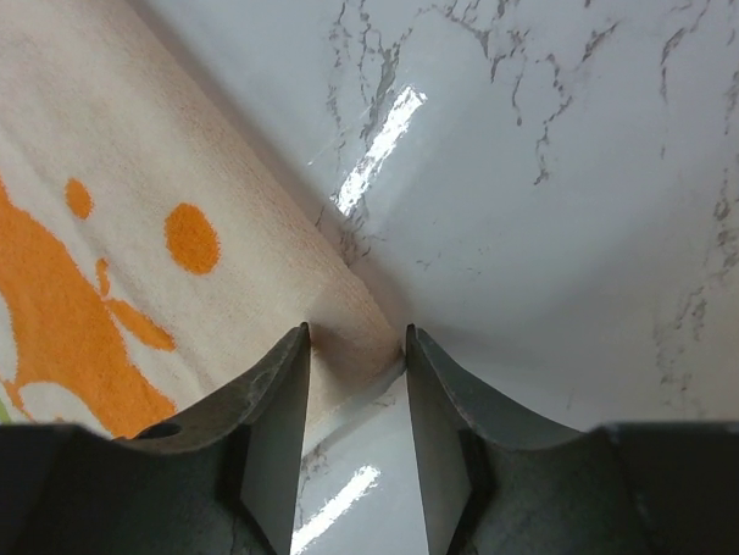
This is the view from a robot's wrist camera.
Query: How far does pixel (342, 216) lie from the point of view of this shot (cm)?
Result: approx. 15.4 centimetres
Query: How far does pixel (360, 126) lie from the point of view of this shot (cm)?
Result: approx. 14.4 centimetres
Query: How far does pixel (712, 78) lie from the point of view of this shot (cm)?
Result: approx. 10.7 centimetres
